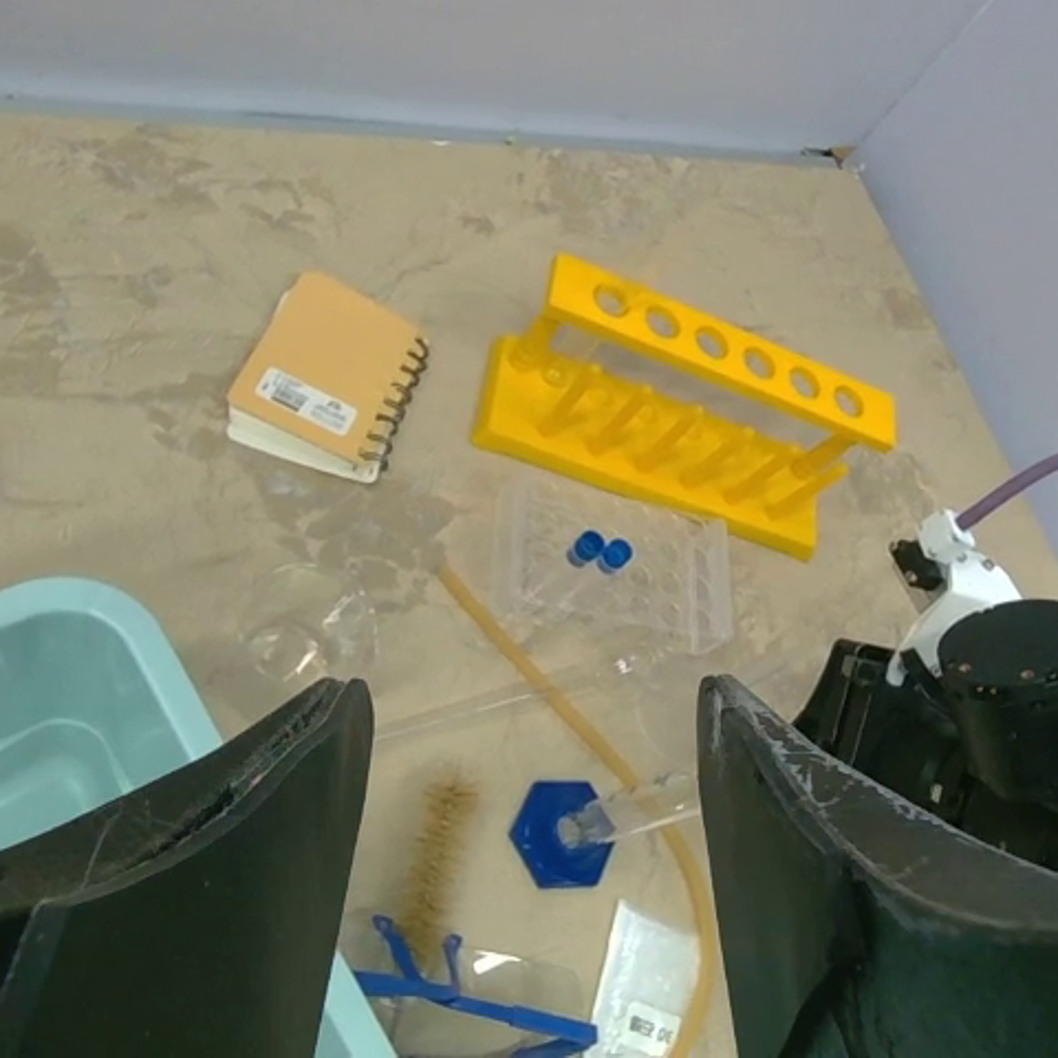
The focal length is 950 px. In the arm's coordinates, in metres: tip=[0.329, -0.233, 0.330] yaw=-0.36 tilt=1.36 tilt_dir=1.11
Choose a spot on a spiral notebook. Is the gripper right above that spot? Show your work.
Spiral notebook: pixel (329, 375)
Spot straight below the gripper: (244, 926)
Gap right in the image: about -0.004 m
Gap up in the image: about 0.274 m
Image right, in the arm's axes = (cos(yaw), sin(yaw)) = (cos(-0.36), sin(-0.36)) = (0.936, -0.352)
Image up, in the arm's axes = (-sin(yaw), cos(yaw)) = (0.352, 0.936)
Move = gap right * image right + gap up * image up = -0.004 * (0.936, -0.352) + 0.274 * (0.352, 0.936) = (0.093, 0.258) m
Target = tip + move = (0.329, -0.233) + (0.093, 0.258) = (0.422, 0.025) m
Distance to move = sqrt(0.093^2 + 0.258^2) = 0.274 m
Lined up (within 0.02 m)? 0.274 >= 0.02, so no
